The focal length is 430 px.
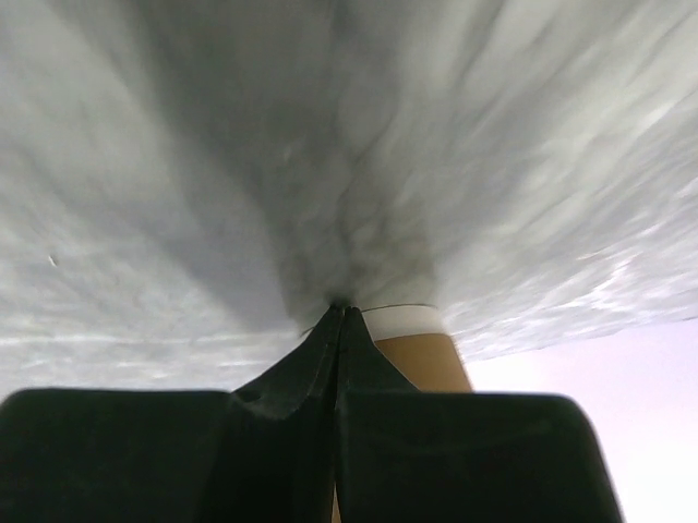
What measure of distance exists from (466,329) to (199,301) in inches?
6.44

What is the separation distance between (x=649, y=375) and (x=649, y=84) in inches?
19.65

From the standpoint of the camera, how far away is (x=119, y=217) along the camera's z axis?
73 millimetres

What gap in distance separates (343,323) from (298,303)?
0.021 m

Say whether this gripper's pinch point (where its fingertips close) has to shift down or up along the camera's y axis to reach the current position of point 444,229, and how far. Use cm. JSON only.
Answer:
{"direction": "up", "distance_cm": 2.6}

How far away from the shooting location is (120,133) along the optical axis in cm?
5.6

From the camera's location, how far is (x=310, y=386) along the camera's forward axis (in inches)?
3.08

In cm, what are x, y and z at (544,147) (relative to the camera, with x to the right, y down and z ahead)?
(3.5, -2.1, 8.1)

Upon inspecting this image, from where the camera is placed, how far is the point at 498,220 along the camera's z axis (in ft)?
0.356

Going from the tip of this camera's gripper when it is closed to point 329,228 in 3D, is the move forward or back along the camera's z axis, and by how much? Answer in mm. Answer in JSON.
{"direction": "back", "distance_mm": 56}

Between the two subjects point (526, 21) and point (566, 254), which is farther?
point (566, 254)

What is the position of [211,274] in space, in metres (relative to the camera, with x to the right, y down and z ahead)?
(-0.035, 0.004, 0.103)

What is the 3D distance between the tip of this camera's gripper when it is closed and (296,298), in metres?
0.023

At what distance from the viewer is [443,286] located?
5.96 inches

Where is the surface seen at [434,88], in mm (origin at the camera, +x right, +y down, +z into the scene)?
(11, -24, 60)

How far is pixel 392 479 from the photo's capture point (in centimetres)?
3.0

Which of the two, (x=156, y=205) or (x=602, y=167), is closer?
(x=156, y=205)

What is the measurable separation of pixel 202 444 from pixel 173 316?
102 millimetres

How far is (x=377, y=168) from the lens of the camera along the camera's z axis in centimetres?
7.6

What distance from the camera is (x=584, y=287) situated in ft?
0.657

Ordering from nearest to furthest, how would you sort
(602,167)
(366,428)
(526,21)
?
(366,428)
(526,21)
(602,167)

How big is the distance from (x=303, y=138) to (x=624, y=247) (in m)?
0.139

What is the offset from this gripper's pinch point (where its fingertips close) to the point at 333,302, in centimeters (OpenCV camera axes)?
(-0.3, -0.4, -0.5)

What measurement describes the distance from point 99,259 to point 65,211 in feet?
0.062

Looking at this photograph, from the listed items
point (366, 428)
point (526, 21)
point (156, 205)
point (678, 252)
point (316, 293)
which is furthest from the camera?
point (678, 252)

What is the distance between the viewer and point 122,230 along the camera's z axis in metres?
0.077

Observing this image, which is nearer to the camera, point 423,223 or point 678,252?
point 423,223
